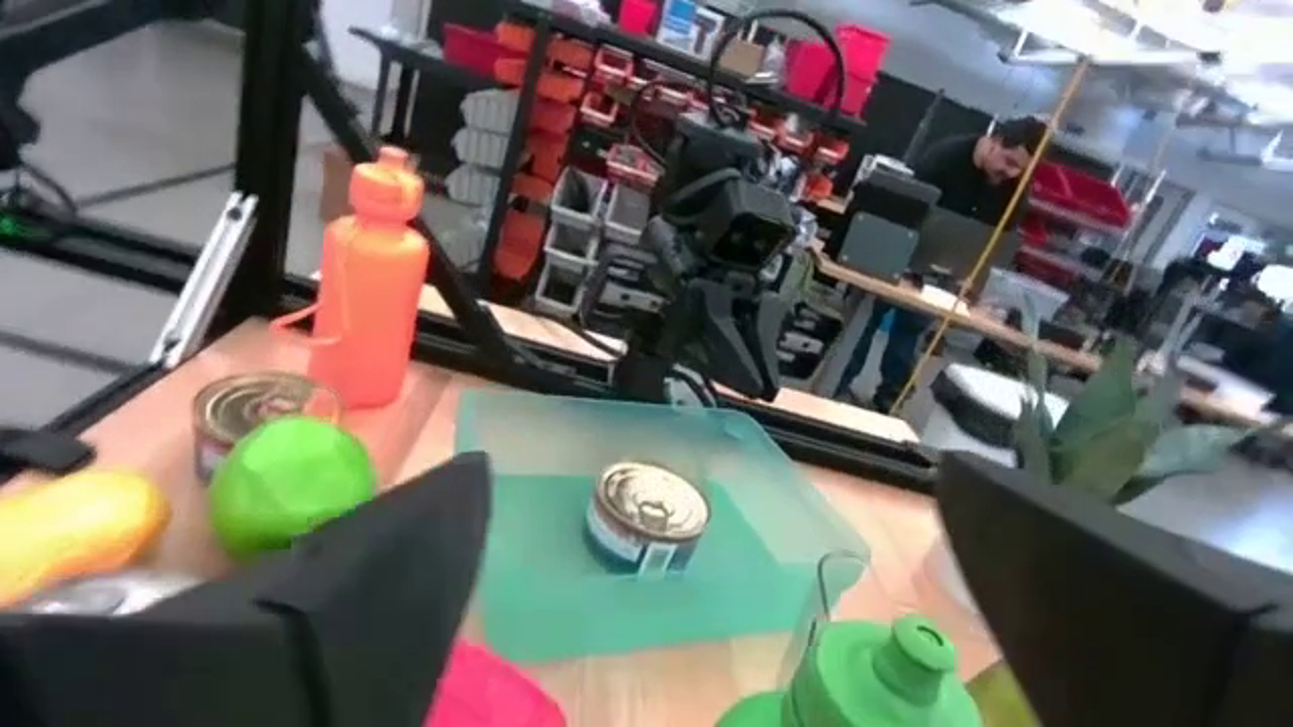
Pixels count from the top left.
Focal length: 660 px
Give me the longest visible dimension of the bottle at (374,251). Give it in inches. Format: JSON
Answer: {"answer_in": 7.7}
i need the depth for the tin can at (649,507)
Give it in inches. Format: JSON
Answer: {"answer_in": 17.4}
